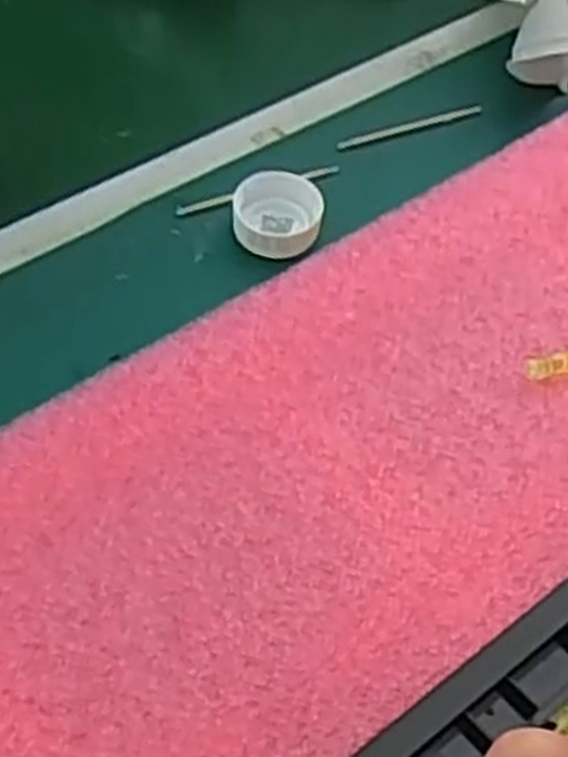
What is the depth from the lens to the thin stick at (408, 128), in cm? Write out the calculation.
Edge pixels: (337, 147), (482, 109)
Real size across the line of sight ≈ 5.7 cm
Apparent size = √((482 − 337)² + (147 − 109)²) = 150 px
Focal length ≈ 970 px
Distance = focal length × real size / apparent size = 970 × 5.7 / 150 = 36.9 cm
